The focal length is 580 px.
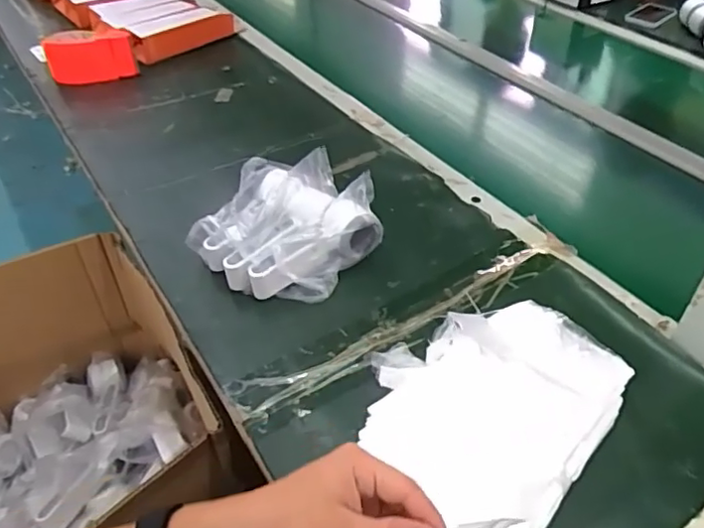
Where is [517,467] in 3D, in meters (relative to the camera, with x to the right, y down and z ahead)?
(0.130, 0.160, 0.446)

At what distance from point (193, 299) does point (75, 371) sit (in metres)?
0.487

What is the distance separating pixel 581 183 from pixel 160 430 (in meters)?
2.291

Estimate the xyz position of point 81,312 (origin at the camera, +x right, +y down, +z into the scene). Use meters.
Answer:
(-0.434, 0.078, 0.956)

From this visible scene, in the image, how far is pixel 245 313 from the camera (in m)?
0.655

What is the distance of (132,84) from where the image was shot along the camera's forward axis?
105.2cm

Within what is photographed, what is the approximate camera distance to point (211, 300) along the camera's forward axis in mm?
668

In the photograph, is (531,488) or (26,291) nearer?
(531,488)

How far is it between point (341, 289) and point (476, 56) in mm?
751

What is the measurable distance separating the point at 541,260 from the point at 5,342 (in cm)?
81.1

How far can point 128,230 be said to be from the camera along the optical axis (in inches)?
29.02

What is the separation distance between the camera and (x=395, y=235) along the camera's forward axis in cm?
73.4

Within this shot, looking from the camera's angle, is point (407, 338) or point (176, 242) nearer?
point (407, 338)

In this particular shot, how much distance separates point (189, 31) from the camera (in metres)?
1.115

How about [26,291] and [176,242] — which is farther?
[26,291]

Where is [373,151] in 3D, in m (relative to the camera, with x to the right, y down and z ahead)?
(0.034, -0.172, 0.881)

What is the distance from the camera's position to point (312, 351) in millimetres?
601

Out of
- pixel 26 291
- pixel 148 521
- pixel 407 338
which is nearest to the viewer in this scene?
pixel 148 521

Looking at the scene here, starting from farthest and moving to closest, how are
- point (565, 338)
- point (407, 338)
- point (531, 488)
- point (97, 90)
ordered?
point (97, 90), point (407, 338), point (565, 338), point (531, 488)

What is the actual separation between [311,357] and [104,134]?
0.562 m

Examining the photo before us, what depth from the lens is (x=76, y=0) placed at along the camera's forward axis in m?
1.207

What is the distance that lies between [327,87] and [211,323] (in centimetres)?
54.8

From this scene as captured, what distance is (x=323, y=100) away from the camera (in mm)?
1013
